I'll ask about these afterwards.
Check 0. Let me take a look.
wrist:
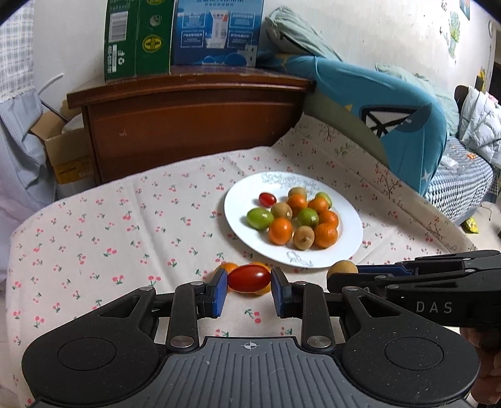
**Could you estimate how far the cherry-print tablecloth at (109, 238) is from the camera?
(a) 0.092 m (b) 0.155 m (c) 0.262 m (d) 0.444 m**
c

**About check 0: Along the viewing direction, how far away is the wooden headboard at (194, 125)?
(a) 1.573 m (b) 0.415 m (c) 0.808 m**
b

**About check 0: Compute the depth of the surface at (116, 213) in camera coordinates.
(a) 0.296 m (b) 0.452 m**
a

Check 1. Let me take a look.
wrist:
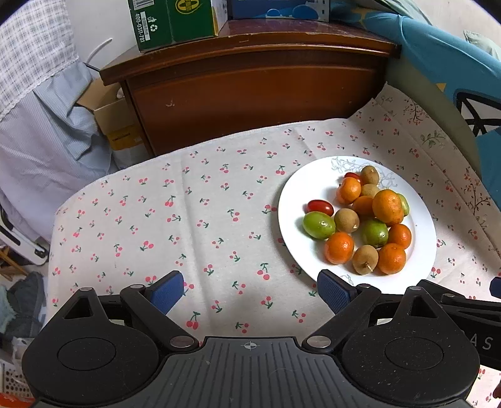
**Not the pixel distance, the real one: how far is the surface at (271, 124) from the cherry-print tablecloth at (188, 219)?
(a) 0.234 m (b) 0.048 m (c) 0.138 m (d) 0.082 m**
a

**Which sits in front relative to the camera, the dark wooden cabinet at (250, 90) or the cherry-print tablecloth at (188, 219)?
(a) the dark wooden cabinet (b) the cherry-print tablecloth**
b

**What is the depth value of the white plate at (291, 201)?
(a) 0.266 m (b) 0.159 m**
a

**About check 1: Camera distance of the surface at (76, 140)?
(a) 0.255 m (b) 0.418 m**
b

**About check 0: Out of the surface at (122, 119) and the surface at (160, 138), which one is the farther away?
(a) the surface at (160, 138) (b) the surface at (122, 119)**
a

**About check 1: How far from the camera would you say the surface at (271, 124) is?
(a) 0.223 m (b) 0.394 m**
b

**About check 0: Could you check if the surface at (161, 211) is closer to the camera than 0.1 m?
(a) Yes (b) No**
b

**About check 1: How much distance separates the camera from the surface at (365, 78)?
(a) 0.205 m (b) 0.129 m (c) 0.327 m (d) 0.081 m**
c

